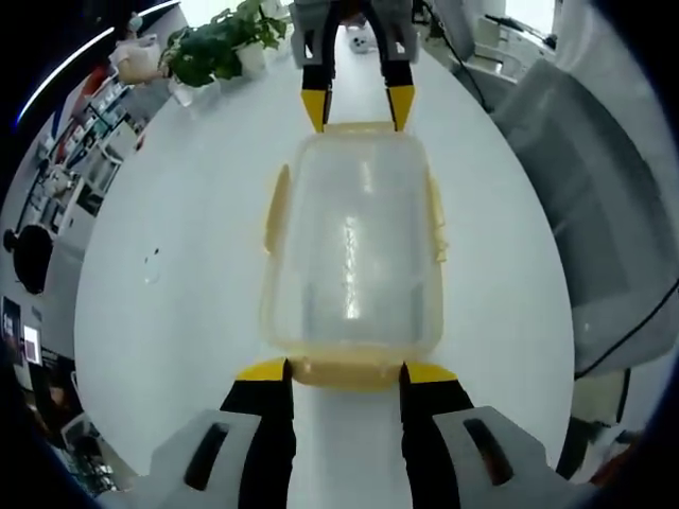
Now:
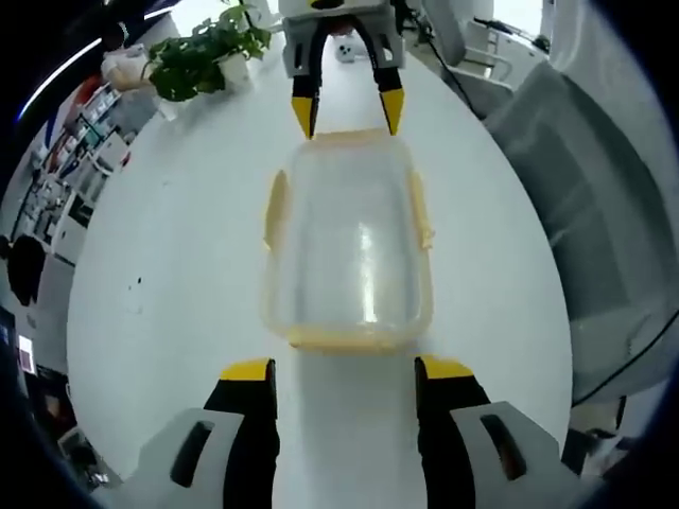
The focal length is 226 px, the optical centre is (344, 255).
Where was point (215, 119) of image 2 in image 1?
[232, 105]
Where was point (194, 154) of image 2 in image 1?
[211, 137]
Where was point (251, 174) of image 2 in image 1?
[270, 156]
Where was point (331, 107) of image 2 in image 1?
[345, 98]
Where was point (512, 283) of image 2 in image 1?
[515, 265]
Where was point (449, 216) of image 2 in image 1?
[457, 201]
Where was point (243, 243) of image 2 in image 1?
[262, 219]
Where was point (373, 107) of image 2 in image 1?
[387, 99]
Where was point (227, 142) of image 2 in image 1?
[245, 127]
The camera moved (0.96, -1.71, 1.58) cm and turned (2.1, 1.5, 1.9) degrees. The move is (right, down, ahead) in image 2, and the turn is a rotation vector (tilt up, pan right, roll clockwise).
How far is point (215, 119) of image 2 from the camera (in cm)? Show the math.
In image 1: (232, 105)
Lens distortion: too large to triangulate
Depth: about 40.1 cm
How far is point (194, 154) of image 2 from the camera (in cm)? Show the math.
In image 1: (211, 137)
Lens distortion: too large to triangulate
Depth: about 35.2 cm
